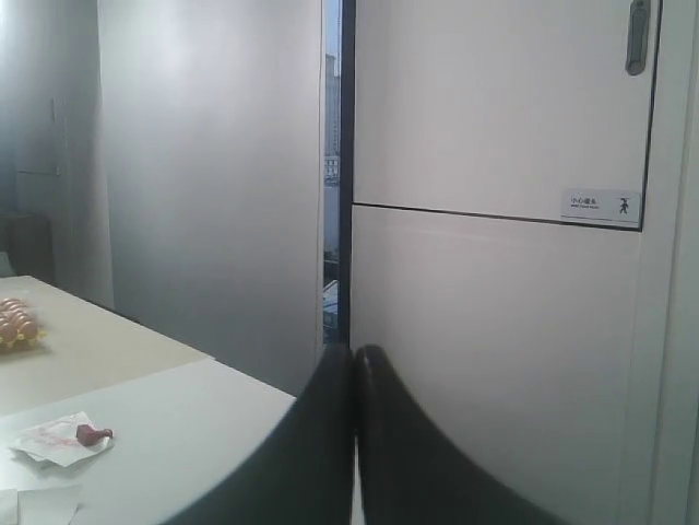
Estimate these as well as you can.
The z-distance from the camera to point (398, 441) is 78mm.
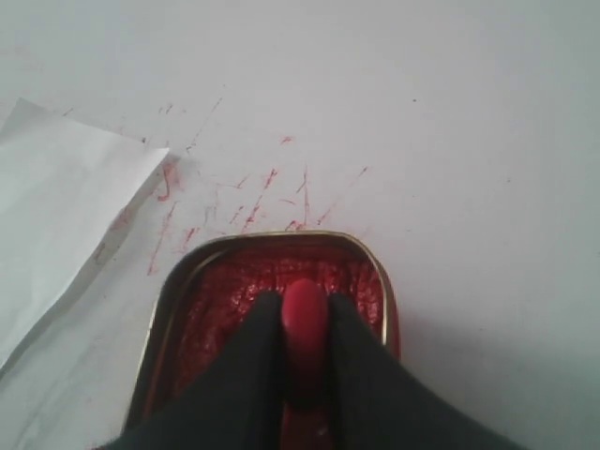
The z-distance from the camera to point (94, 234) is 220mm.
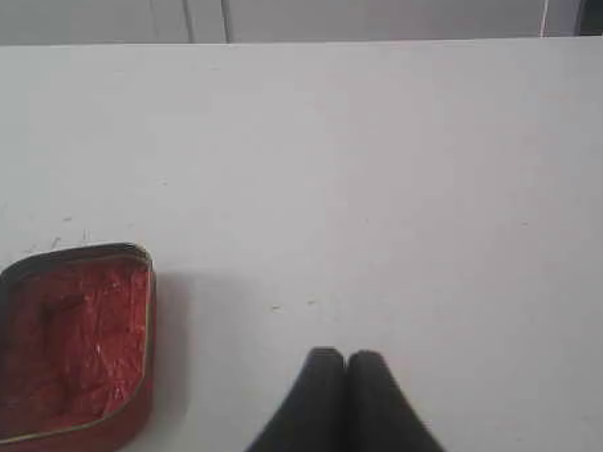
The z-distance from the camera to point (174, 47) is 705mm.
